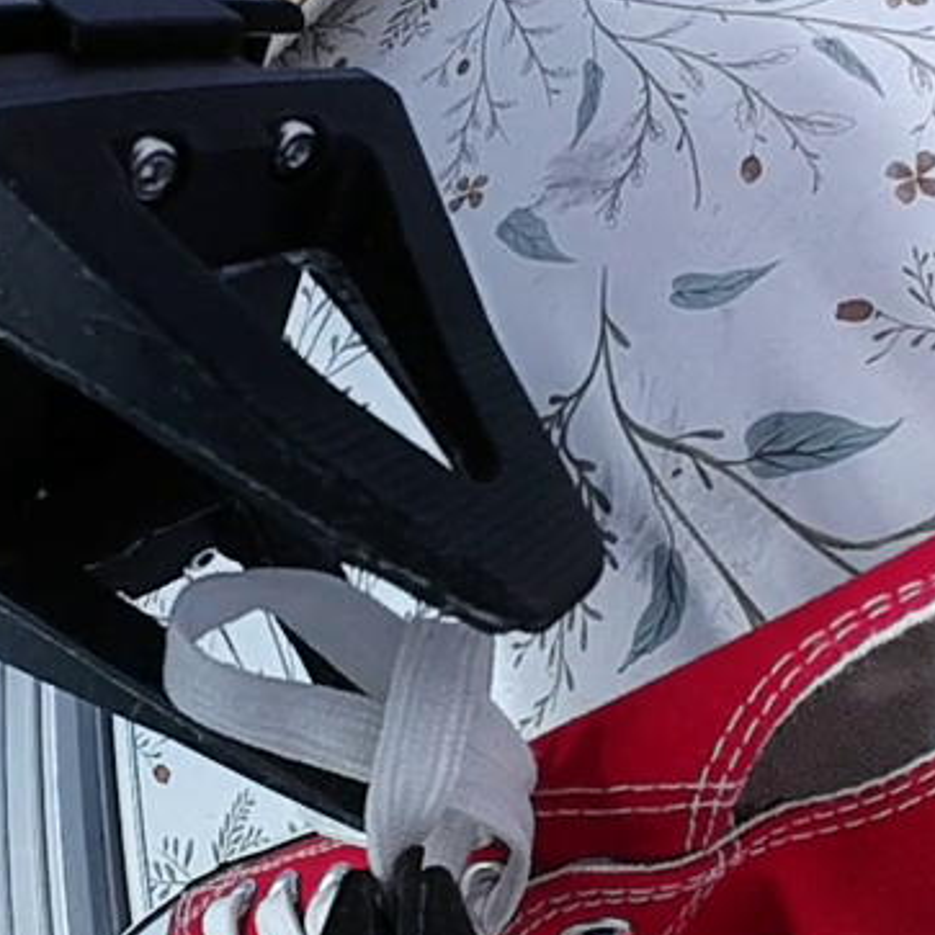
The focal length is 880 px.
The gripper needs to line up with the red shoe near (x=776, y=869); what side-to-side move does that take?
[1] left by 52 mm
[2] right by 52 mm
2
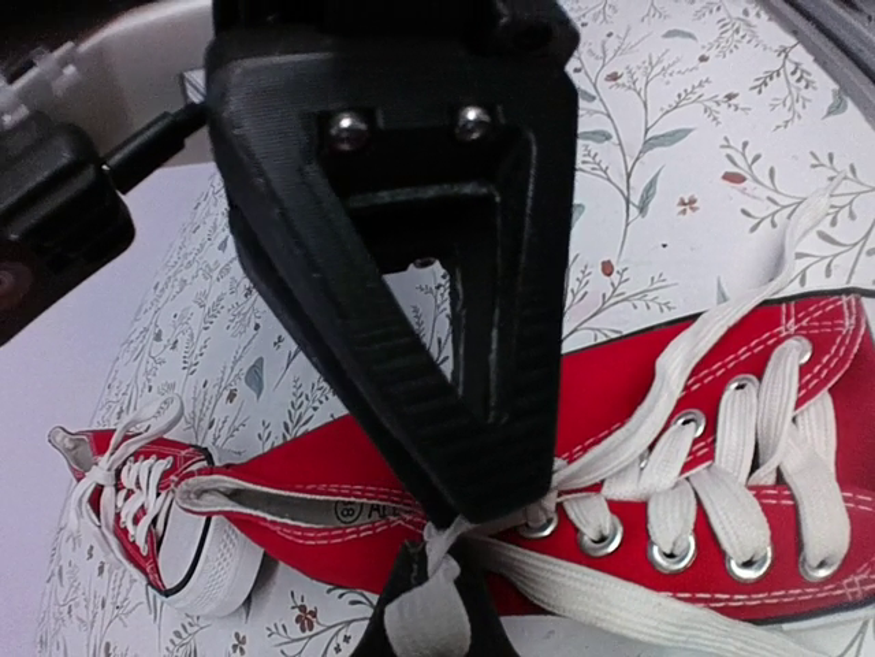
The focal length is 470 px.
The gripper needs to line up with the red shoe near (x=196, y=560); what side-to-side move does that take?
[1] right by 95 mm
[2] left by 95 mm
2
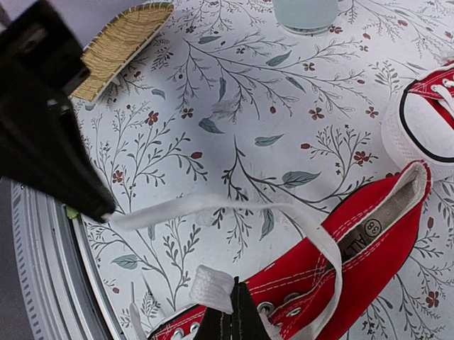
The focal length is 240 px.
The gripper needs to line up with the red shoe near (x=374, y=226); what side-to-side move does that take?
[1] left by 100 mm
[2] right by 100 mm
2
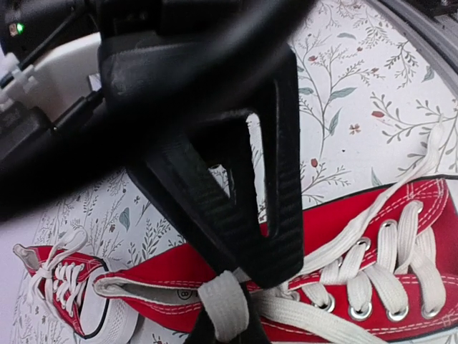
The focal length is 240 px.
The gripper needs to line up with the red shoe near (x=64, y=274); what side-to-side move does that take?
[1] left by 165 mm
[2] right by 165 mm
1
